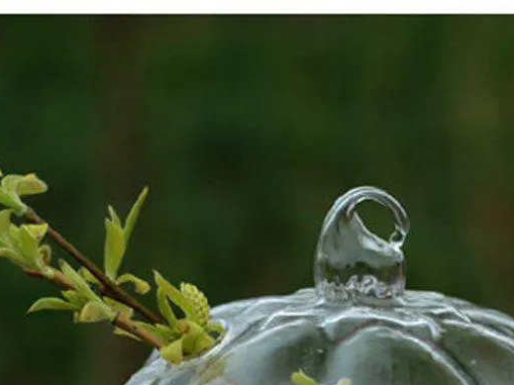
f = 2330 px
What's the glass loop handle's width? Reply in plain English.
The width across the glass loop handle works out to 1.8 cm.
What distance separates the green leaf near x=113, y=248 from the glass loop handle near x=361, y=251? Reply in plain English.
As the crow flies, the green leaf near x=113, y=248 to the glass loop handle near x=361, y=251 is 5.1 cm.
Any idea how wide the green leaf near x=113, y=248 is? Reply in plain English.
The physical width of the green leaf near x=113, y=248 comes out to 0.4 cm.
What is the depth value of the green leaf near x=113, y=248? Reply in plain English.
The distance from the camera to the green leaf near x=113, y=248 is 45.6 cm.
